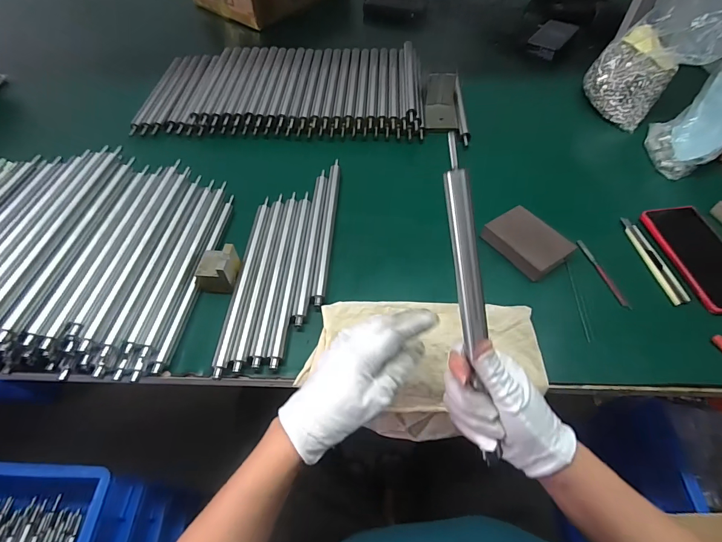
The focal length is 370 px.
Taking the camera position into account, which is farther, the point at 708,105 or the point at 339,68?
the point at 339,68

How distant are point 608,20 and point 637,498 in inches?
34.90

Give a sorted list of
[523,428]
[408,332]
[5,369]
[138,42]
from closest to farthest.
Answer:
[523,428]
[408,332]
[5,369]
[138,42]

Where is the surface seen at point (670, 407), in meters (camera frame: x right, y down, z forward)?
(0.490, 0.216, 0.586)

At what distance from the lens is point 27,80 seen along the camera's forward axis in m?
0.82

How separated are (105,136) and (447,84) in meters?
0.86

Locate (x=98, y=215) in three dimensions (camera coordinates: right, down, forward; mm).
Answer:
(-327, -70, 463)

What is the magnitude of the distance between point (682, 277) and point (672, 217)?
0.22 m

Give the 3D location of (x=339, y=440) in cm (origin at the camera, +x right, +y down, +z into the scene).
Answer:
(-1.7, 13.8, 30.1)

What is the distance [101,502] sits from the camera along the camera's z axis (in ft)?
1.76

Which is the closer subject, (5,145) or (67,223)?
(67,223)

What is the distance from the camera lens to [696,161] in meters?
0.54

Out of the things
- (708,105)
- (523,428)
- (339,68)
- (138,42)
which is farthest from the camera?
(138,42)

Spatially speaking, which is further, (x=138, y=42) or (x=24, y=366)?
(x=138, y=42)

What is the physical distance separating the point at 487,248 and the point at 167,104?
2.070 feet

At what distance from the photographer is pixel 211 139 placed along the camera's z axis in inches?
26.36

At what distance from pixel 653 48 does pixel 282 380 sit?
73.9cm

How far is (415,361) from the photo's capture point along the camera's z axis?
32.3 centimetres

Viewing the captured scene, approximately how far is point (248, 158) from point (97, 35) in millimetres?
584

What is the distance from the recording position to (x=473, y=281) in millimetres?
282

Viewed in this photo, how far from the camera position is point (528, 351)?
40.8 centimetres

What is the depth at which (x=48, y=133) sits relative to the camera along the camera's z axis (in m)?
0.87

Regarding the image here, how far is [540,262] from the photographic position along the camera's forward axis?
45.9 cm
